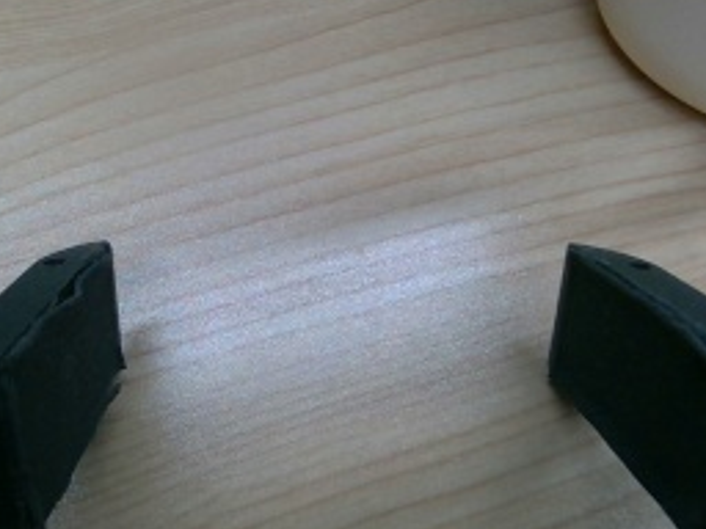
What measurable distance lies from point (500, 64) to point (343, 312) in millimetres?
73

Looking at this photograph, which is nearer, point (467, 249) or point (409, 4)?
point (467, 249)

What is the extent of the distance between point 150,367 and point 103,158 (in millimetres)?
47

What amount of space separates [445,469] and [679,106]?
99 mm

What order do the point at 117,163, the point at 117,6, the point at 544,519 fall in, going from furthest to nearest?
the point at 117,6
the point at 117,163
the point at 544,519

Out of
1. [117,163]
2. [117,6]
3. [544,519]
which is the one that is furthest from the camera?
[117,6]

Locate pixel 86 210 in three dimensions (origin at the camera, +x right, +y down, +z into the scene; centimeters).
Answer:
(-5.3, -1.1, 11.4)

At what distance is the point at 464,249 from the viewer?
0.120 m

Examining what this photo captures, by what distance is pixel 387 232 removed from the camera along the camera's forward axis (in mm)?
120

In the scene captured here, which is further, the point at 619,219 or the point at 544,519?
the point at 619,219

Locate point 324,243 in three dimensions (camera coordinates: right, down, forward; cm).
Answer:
(-0.6, -0.4, 11.7)

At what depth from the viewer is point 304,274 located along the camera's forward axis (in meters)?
0.113

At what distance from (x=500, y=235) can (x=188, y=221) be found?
0.061 m

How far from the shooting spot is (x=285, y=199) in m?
0.120

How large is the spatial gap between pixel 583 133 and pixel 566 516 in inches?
3.10

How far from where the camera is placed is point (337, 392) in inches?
4.10

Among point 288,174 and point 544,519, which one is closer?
point 544,519

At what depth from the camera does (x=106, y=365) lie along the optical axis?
81mm

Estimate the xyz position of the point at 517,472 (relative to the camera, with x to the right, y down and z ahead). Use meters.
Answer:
(0.026, 0.034, 0.102)

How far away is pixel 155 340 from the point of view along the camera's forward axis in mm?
104

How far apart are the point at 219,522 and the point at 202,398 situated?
2.0 centimetres

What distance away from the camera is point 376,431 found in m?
0.102

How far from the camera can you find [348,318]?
4.35 inches
